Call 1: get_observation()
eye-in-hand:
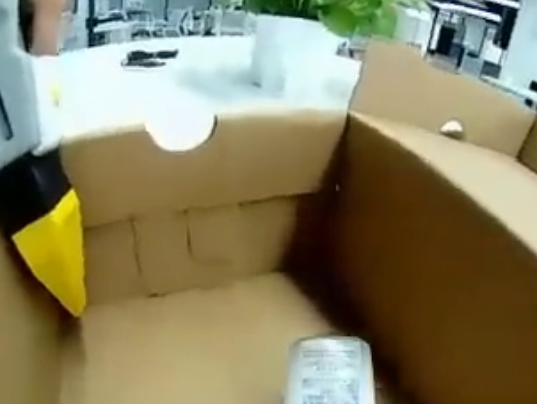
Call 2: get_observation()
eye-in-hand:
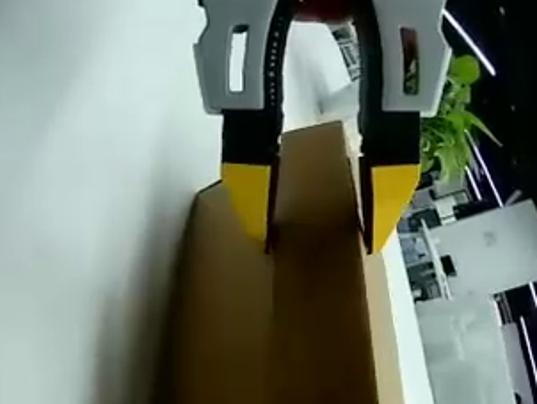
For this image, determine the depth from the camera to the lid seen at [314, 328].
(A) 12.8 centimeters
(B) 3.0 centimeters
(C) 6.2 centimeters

A

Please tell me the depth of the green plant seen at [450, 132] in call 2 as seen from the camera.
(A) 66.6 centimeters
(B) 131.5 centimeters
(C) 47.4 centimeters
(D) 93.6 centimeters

A

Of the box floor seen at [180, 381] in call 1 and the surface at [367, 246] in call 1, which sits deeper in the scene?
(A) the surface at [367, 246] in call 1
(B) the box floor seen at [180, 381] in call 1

A

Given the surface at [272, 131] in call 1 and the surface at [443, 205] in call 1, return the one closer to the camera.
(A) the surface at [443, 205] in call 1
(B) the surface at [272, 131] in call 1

A

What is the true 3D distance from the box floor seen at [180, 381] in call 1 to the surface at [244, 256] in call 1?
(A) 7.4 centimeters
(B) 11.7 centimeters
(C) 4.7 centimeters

A

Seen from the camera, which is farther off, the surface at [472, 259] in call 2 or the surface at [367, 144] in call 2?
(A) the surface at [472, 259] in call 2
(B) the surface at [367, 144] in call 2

A

